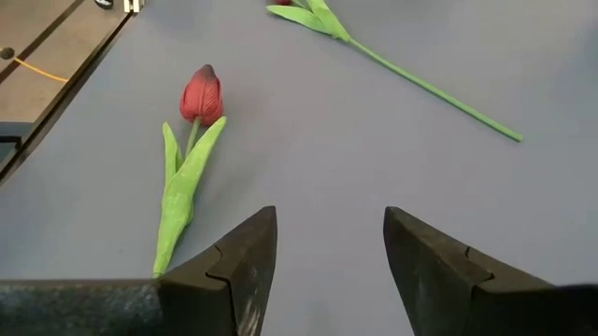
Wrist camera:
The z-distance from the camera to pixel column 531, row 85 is 10.8 inches.
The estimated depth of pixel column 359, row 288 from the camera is 6.8 inches.
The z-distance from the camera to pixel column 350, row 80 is 11.3 inches.
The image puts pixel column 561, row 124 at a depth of 9.6 inches.
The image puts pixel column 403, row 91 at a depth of 10.9 inches.
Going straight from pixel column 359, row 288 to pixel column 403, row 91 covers 7.3 inches.
